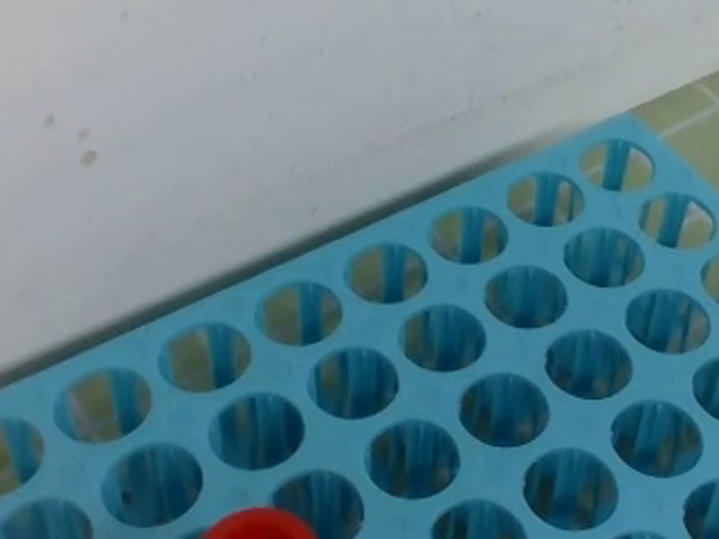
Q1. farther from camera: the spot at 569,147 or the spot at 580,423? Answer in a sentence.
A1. Of the spot at 569,147 and the spot at 580,423, the more distant from the viewpoint is the spot at 569,147.

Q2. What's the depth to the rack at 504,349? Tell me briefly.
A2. The rack at 504,349 is at a depth of 429 mm.

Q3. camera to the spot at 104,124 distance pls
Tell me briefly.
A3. The depth of the spot at 104,124 is 424 mm.

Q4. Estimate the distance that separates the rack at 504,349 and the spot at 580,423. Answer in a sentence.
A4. The Euclidean distance from the rack at 504,349 to the spot at 580,423 measures 36 mm.

